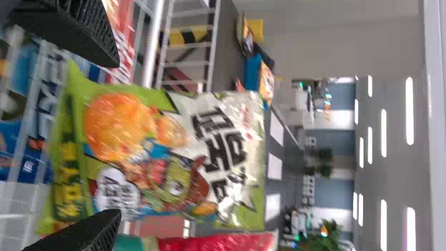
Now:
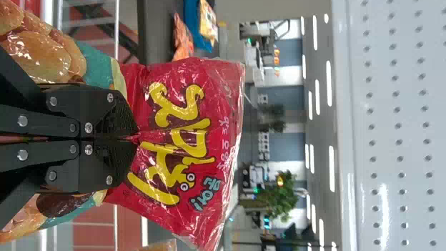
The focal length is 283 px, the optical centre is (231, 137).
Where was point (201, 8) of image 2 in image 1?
[261, 73]
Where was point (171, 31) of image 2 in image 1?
hidden
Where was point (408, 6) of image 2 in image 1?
out of view
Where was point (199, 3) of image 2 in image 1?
[260, 69]
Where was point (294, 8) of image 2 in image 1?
[353, 68]
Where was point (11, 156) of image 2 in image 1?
on the gripper
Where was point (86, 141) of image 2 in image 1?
moved
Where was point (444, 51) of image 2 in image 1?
out of view
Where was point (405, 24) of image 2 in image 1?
out of view
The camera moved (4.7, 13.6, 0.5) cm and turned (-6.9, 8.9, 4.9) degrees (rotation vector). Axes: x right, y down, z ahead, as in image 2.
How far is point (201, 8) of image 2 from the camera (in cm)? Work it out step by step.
In image 1: (261, 73)
Lens distortion: small
With the camera's turn undone = (261, 73) rotated by (6.9, -8.9, -4.9) degrees = (210, 36)
Disparity in y = 36 - 8 = 28 px
Pixels from centre = 36 - 137 = -101 px
Depth = (focal length * move down - pixels from centre * move ahead) / disparity = (283 * 13.6 - (-101) * 0.5) / 28 = (3848.8 - (-50.5)) / 28 = 3899.3 / 28 = 139.3 cm
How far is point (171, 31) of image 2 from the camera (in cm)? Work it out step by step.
In image 1: hidden, so can't triangulate
Estimated depth ~ 124.8 cm
